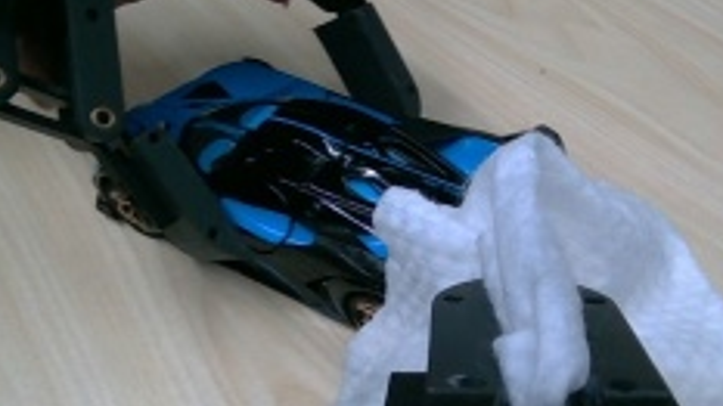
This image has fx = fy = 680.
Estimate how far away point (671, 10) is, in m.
0.29
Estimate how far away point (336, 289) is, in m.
0.18
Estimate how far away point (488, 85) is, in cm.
25.6
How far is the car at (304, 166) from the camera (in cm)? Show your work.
Physical size: about 6.1 cm
Edges: (269, 283), (328, 90)
Size in pixels = sqrt((328 - 269)^2 + (283 - 90)^2) = 202 px
Depth = focal length * physical size / size in pixels = 680 * 6.1 / 202 = 20.5 cm
